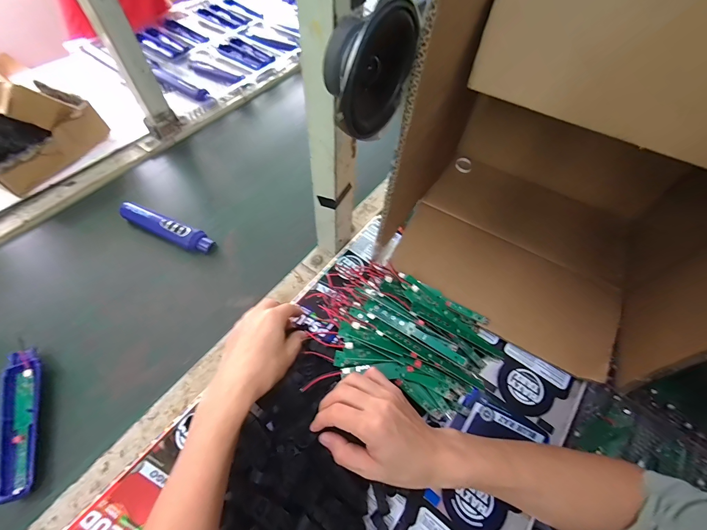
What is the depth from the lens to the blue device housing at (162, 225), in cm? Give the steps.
Edges: (119, 210), (214, 249)
Real size across the view ≈ 17.2 cm
Size in the image = √((214 - 119)² + (249 - 210)²) = 103 px
Focal length ≈ 320 px
Depth = focal length · real size / size in the image = 320 · 17.2 / 103 = 53.4 cm
